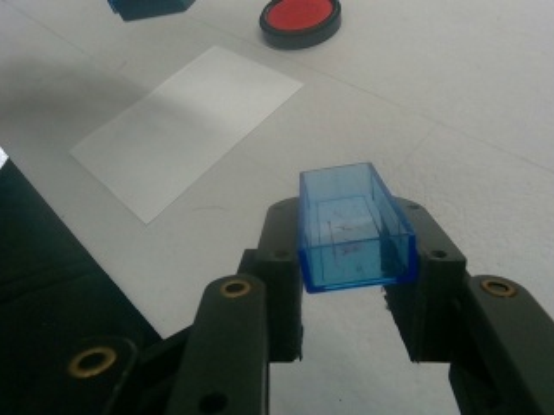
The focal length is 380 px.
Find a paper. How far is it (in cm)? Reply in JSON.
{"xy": [158, 146], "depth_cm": 26.7}
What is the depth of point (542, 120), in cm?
22.6
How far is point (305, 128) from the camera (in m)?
0.253
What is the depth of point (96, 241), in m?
0.229
